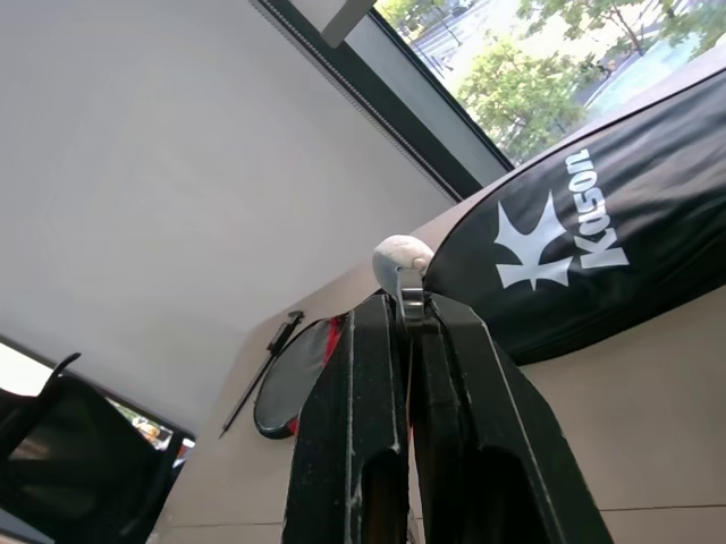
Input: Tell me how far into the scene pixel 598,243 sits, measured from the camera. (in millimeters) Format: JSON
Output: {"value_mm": 299}
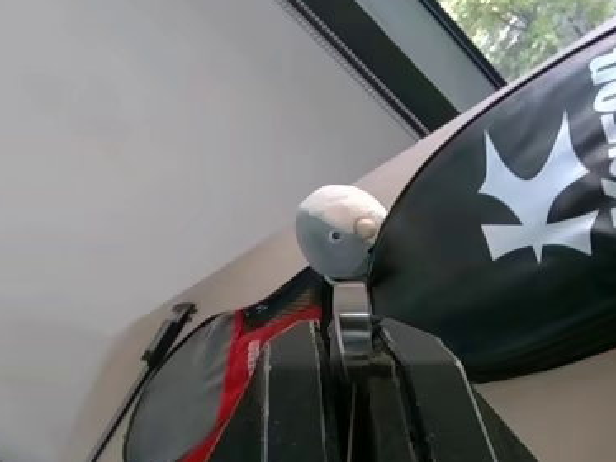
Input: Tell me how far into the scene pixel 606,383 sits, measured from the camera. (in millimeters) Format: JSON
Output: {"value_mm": 287}
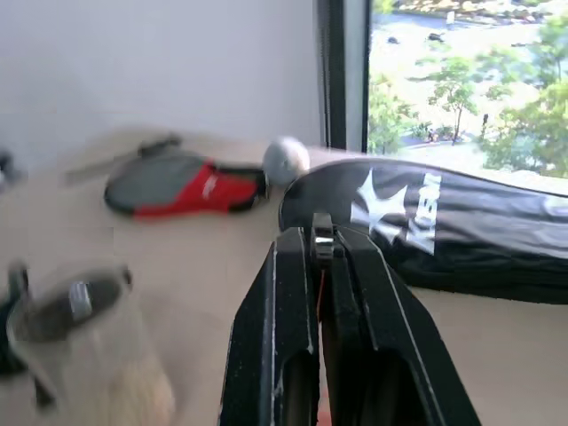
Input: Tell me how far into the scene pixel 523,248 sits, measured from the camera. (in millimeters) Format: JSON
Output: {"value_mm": 310}
